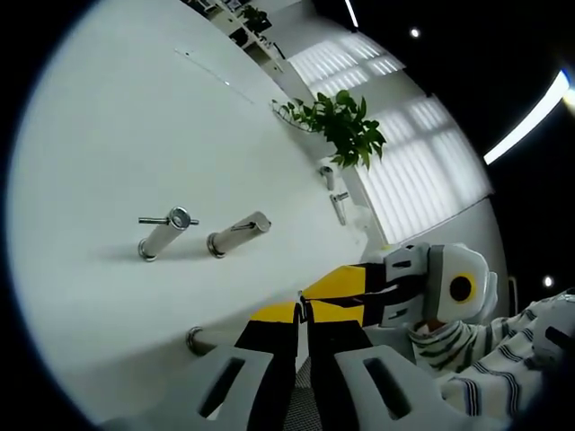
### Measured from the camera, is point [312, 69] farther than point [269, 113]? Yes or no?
Yes

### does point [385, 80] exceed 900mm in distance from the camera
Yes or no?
Yes

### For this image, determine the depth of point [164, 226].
85mm

